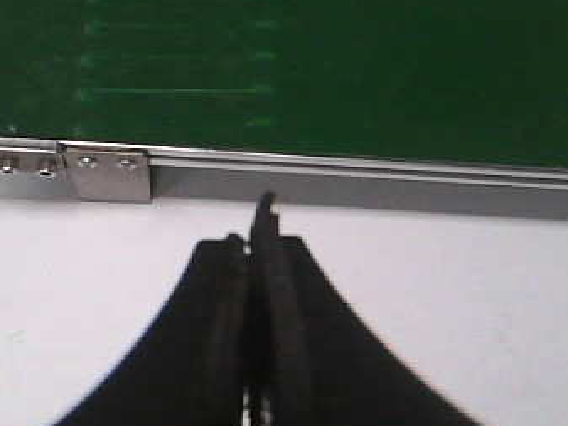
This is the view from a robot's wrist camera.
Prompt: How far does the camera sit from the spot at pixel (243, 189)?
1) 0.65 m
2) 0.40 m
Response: 2

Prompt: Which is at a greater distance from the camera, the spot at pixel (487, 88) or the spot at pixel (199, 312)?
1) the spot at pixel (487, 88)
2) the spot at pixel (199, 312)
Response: 1

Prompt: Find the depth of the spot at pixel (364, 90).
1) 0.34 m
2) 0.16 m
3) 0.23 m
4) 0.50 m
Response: 1

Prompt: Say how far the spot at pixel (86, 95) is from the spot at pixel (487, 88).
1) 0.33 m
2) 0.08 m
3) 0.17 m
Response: 3

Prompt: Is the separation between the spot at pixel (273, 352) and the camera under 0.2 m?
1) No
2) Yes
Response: 2

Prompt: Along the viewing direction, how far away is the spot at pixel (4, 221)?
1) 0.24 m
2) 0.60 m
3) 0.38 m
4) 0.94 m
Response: 3

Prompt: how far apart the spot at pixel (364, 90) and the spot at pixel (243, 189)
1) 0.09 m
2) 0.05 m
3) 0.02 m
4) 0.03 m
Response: 1

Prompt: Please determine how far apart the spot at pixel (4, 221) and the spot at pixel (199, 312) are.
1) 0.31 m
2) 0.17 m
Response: 1

